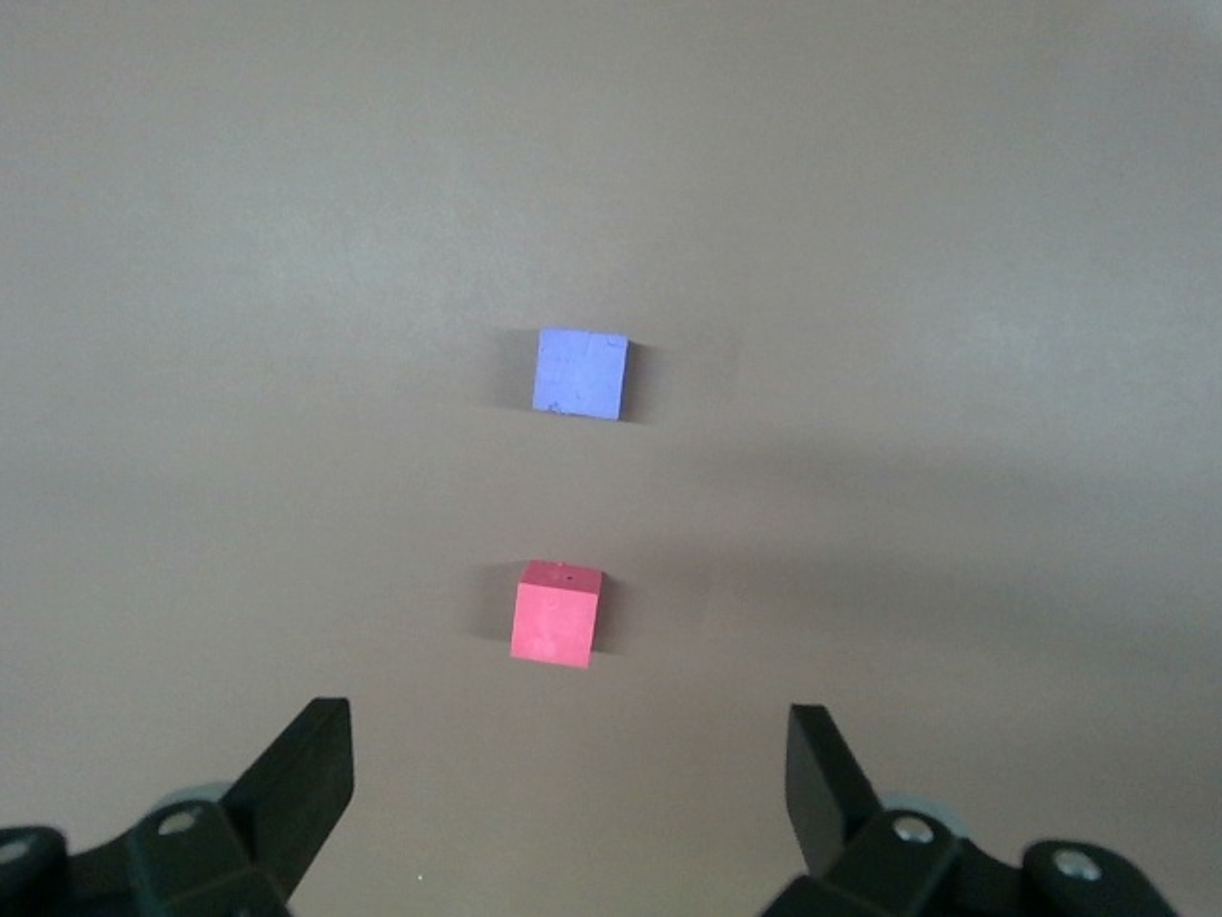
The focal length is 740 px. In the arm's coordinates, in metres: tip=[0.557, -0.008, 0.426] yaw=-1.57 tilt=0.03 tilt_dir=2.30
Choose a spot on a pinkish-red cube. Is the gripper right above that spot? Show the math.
Pinkish-red cube: at (556, 614)
Where the gripper would land: (616, 486)
Error right in the picture ≈ -0.046 m
Error up in the picture ≈ -0.087 m
Picture right, in the arm's axes = (cos(yaw), sin(yaw)) = (cos(-1.57), sin(-1.57)) = (0.001, -1.000)
Picture up, in the arm's axes = (-sin(yaw), cos(yaw)) = (1.000, 0.001)
Move = error right · picture right + error up · picture up = -0.046 · (0.001, -1.000) + (-0.087) · (1.000, 0.001) = (-0.087, 0.046) m
Goal = tip + move = (0.557, -0.008) + (-0.087, 0.046) = (0.470, 0.038) m
Length of the move = √((-0.087)² + 0.046²) = 0.098 m
Lined up (within 0.02 m)? 0.098 ≥ 0.02, so no
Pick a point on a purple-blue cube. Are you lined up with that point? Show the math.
Purple-blue cube: at (583, 371)
Where the gripper would land: (616, 486)
Error right in the picture ≈ -0.020 m
Error up in the picture ≈ 0.091 m
Picture right, in the arm's axes = (cos(yaw), sin(yaw)) = (cos(-1.57), sin(-1.57)) = (0.001, -1.000)
Picture up, in the arm's axes = (-sin(yaw), cos(yaw)) = (1.000, 0.001)
Move = error right · picture right + error up · picture up = -0.020 · (0.001, -1.000) + 0.091 · (1.000, 0.001) = (0.091, 0.020) m
Goal = tip + move = (0.557, -0.008) + (0.091, 0.020) = (0.648, 0.012) m
Length of the move = √(0.091² + 0.020²) = 0.093 m
Lined up (within 0.02 m)? 0.093 ≥ 0.02, so no
